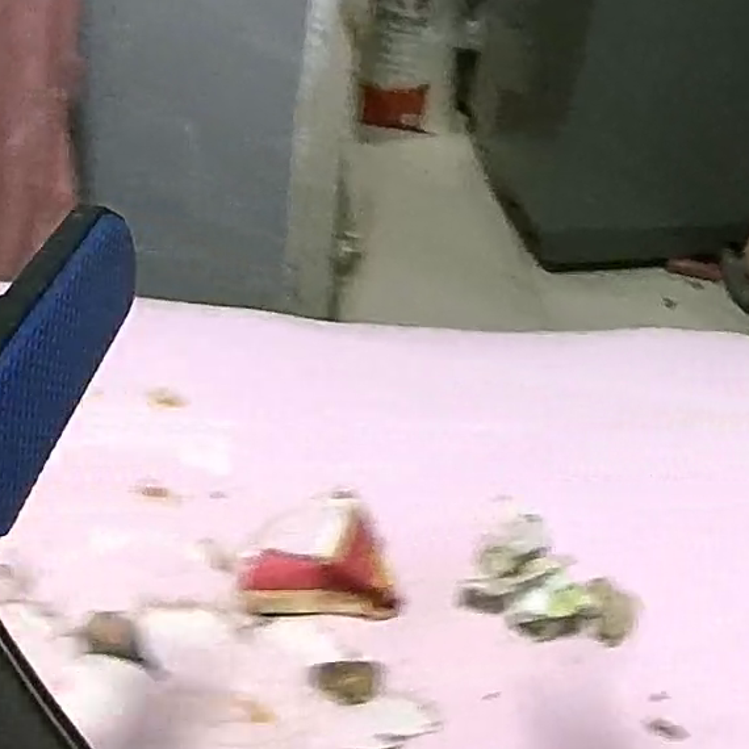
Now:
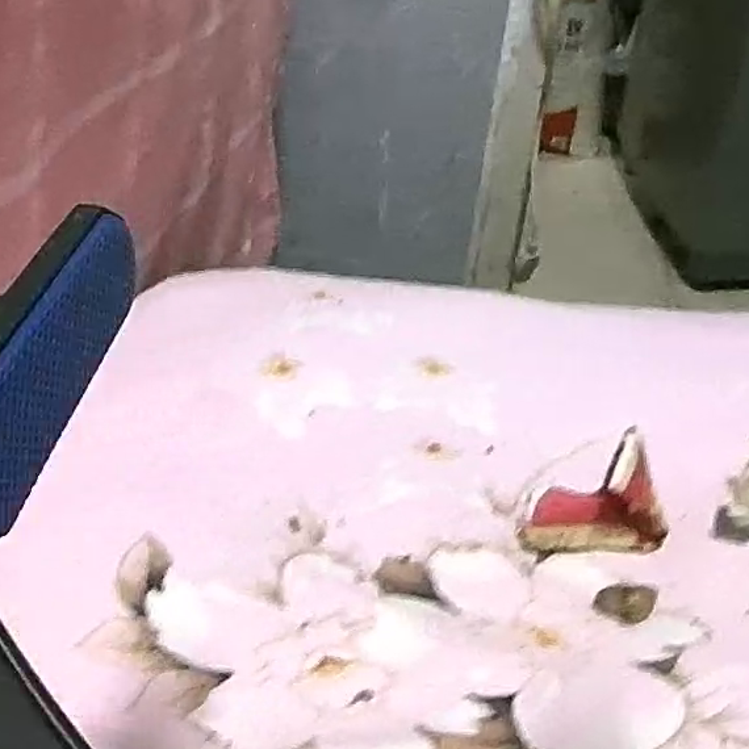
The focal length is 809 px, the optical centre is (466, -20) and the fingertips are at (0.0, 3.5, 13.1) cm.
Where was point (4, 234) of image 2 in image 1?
out of view
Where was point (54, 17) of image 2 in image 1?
out of view
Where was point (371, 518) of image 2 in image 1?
[82, 567]
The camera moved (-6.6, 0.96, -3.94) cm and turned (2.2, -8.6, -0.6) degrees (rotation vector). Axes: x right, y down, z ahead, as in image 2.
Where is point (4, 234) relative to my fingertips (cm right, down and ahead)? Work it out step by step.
In image 1: out of view, so can't triangulate
Estimated depth ≈ 24.7 cm
Right of the camera ≈ -16.7 cm
Down from the camera ≈ 9.2 cm
Offset = (right, down, depth) - fingertips = (-16.7, 9.2, 24.7) - (0.0, 3.5, 13.1) = (-16.7, 5.7, 11.6) cm
Between the fingers? no
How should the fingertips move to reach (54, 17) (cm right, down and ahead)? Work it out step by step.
In image 1: out of view, so can't triangulate
Estimated depth ≈ 27.0 cm
Right of the camera ≈ -15.2 cm
Down from the camera ≈ 1.4 cm
Offset = (right, down, depth) - fingertips = (-15.2, 1.4, 27.0) - (0.0, 3.5, 13.1) = (-15.2, -2.1, 13.9) cm
Between the fingers? no
